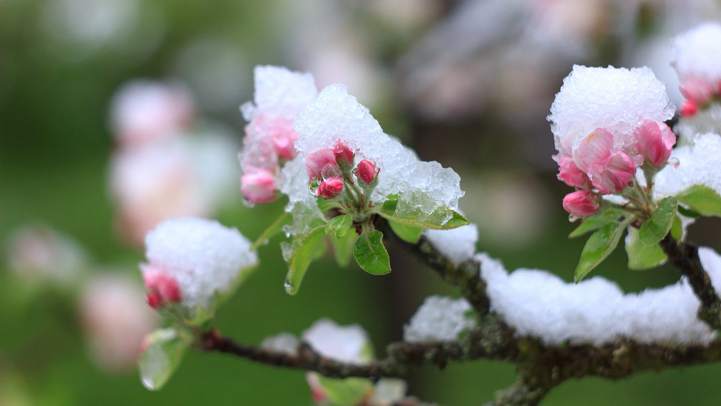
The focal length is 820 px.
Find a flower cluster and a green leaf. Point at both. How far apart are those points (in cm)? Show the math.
Flower cluster: pixel (608, 132), depth ~ 25.8 cm
Green leaf: pixel (422, 216), depth ~ 26.0 cm
Difference across the image ~ 6.4 cm
Depth difference = 26.0 - 25.8 = 0.2 cm
Straight-line distance = sqrt(difference across the image**2 + depth difference**2) = sqrt(6.4**2 + 0.2**2) = 6.4 cm
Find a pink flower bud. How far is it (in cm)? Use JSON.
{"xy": [612, 172], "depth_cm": 25.3}
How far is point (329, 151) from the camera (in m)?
0.26
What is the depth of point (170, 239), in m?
0.36
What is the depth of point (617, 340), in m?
0.32
